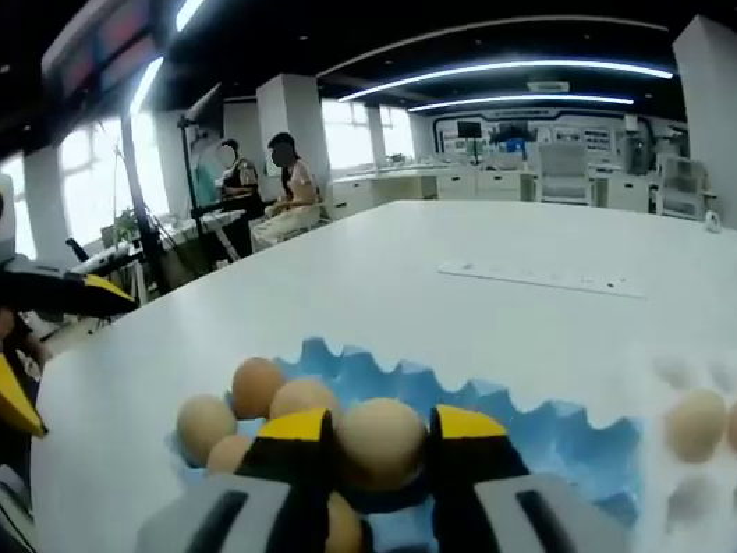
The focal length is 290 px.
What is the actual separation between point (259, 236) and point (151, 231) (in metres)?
1.56

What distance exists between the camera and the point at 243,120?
425.0cm

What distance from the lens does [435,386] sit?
164mm

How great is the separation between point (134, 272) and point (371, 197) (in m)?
2.40

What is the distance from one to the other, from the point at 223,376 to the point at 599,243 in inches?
23.49

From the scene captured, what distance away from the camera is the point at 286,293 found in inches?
15.92

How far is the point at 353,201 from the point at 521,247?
2976 mm

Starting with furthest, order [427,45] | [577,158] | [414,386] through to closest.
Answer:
[427,45] > [577,158] > [414,386]

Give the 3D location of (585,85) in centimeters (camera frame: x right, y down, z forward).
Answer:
(438.3, -392.0, 373.6)

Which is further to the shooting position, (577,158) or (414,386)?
(577,158)

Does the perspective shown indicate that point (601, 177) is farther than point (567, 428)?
Yes

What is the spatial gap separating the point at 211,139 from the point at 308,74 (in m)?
3.30

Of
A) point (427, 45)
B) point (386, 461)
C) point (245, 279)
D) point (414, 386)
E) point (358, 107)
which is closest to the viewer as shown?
point (386, 461)

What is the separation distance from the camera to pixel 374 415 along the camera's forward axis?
10.1 cm

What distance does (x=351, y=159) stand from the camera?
5.47 meters

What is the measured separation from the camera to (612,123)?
4.17 metres

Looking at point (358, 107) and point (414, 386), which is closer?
point (414, 386)

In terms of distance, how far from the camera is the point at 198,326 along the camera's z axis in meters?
0.34

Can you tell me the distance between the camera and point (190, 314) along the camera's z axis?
1.253 ft

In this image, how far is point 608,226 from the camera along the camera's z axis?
0.48 m

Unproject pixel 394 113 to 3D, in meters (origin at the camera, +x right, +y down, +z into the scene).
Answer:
(0.539, -3.513, 5.582)

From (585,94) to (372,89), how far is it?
4460mm

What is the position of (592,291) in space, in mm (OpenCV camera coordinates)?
(262, 19, 269)
